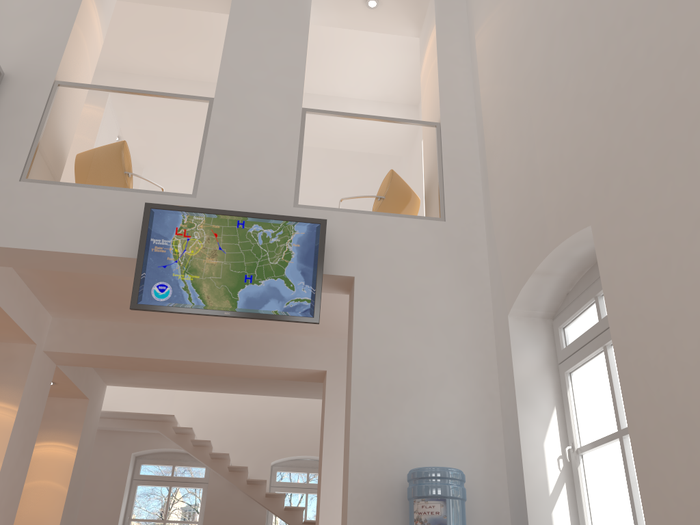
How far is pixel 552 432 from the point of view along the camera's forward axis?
4.14 metres

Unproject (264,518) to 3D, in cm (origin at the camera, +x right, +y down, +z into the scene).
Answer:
(-139, 414, 981)

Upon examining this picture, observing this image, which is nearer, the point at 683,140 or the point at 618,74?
the point at 683,140

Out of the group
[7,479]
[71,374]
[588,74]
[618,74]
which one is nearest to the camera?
[618,74]

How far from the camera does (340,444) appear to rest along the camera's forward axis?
21.7 ft

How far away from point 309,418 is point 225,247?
668cm

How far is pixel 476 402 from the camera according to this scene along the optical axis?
14.7 feet

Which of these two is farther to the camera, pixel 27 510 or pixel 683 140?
pixel 27 510

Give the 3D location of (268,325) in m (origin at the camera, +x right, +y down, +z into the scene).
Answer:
(-0.92, 0.71, 6.88)

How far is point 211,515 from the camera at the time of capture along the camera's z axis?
9734 mm

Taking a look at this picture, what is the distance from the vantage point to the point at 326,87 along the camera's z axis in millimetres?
8544

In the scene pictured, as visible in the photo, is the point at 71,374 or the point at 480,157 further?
the point at 71,374

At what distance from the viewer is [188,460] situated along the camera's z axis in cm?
1040

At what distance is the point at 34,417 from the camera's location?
6624 mm

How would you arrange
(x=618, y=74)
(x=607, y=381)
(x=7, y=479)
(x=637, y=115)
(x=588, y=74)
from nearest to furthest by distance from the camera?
1. (x=637, y=115)
2. (x=618, y=74)
3. (x=588, y=74)
4. (x=607, y=381)
5. (x=7, y=479)

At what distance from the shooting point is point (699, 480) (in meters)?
2.33

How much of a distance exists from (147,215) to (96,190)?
0.67 metres

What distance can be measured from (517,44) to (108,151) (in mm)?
3478

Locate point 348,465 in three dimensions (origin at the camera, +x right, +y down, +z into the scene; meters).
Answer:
(-0.01, 1.40, 4.20)

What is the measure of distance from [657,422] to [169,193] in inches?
153

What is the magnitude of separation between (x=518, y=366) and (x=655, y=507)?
5.82 ft

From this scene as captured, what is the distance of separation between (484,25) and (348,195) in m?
2.20

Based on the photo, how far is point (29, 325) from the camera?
6.29 m
